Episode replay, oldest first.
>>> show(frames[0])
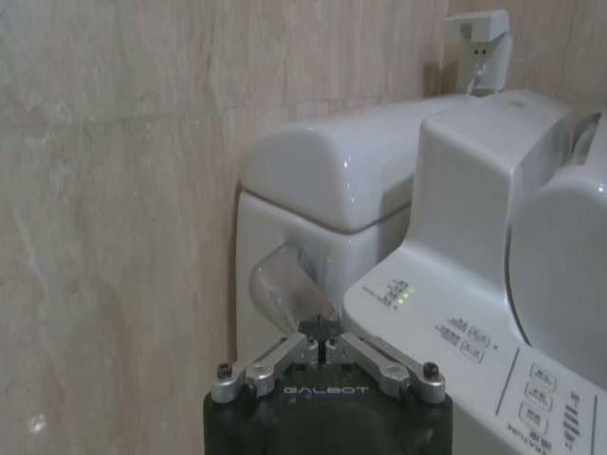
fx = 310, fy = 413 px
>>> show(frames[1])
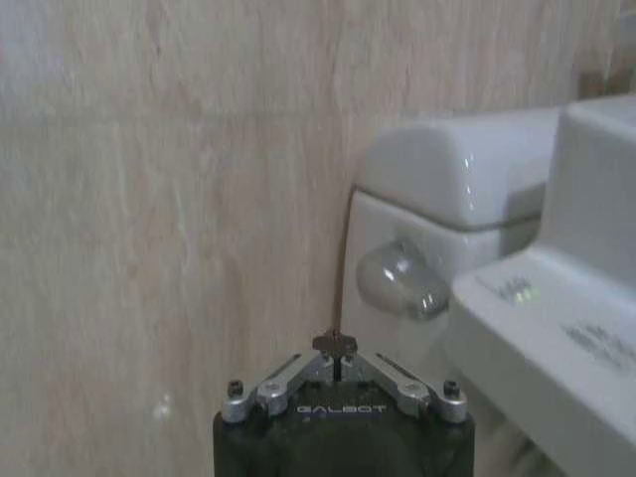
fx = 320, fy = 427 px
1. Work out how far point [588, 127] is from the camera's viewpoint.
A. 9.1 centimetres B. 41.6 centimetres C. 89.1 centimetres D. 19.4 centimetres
D.
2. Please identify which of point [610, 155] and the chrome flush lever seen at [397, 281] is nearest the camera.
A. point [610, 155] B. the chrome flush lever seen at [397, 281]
A.
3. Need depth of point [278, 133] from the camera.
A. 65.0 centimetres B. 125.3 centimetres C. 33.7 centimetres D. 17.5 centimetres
C.
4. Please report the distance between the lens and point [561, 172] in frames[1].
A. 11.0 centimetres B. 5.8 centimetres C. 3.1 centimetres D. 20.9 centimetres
D.
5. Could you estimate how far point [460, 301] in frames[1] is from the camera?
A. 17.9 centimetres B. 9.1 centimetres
A.
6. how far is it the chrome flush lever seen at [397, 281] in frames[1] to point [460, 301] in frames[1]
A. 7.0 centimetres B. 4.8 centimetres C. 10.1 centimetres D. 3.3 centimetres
A.
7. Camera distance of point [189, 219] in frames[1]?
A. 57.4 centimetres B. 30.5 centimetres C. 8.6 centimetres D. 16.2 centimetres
B.
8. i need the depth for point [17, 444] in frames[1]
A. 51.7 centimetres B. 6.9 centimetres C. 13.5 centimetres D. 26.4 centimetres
D.
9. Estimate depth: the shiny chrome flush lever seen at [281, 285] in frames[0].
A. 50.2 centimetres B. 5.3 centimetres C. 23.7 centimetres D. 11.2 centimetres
C.
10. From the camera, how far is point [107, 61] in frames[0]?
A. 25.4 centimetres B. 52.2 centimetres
A.
